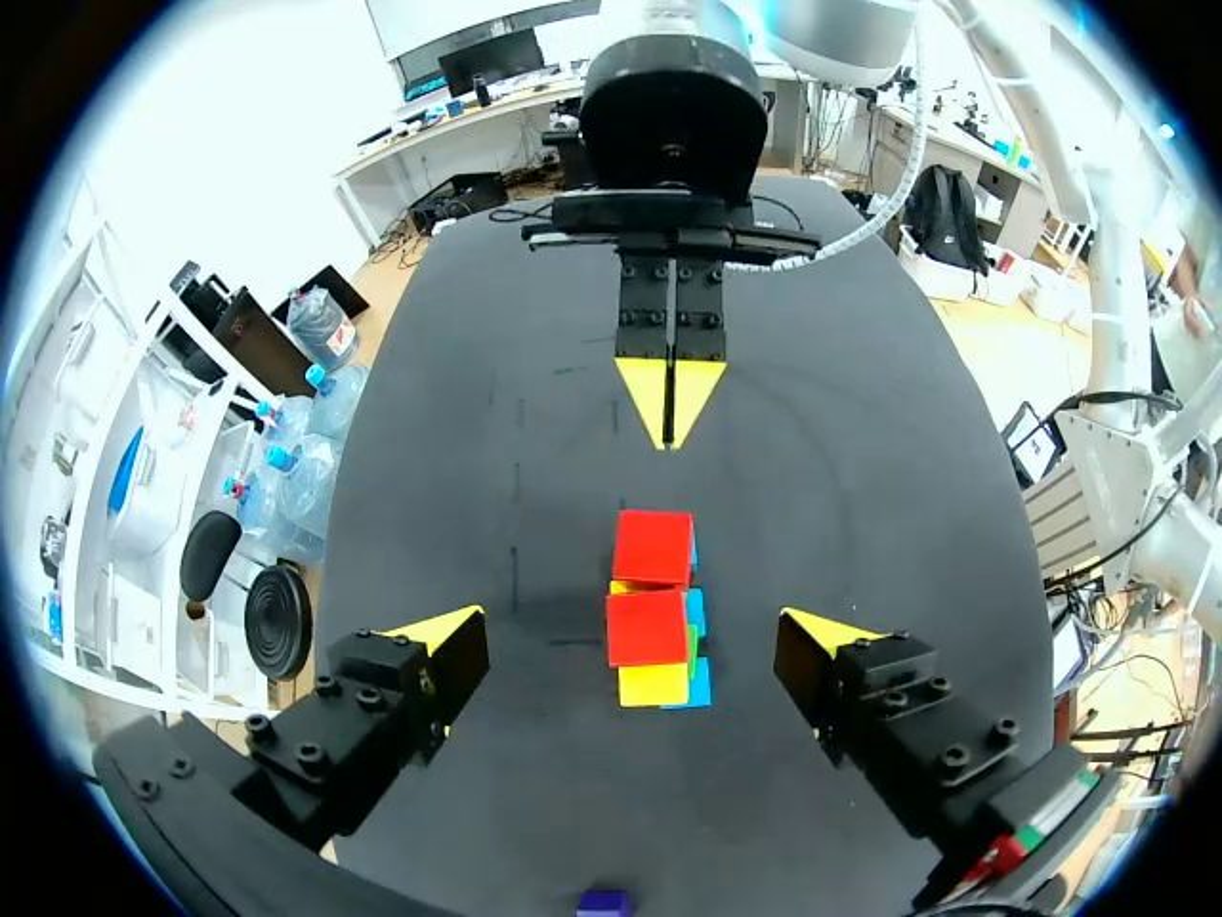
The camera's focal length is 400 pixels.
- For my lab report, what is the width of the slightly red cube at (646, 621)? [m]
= 0.031
